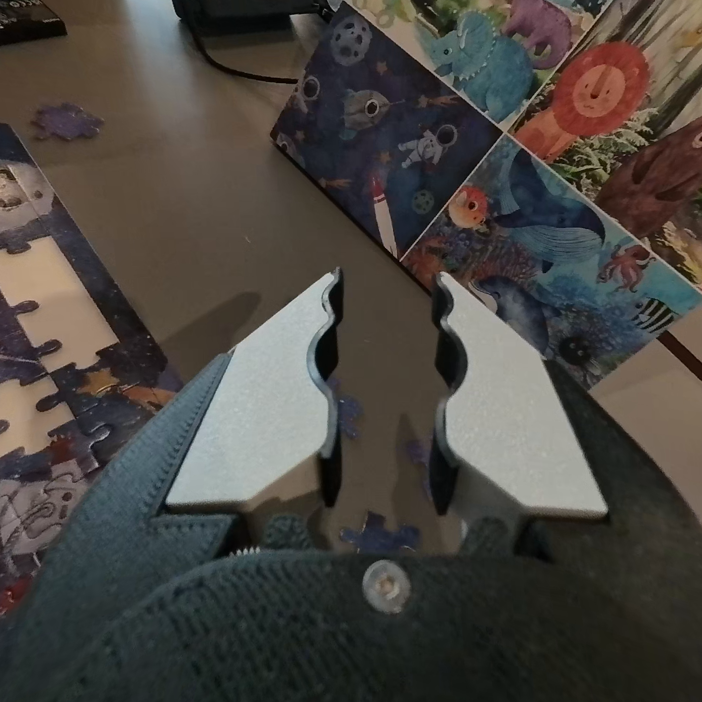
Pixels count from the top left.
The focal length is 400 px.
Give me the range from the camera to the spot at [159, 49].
33.5 centimeters
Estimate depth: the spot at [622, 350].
22.9 centimeters
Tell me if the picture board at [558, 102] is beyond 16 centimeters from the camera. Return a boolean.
True
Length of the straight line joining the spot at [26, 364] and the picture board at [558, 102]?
31.4 centimeters
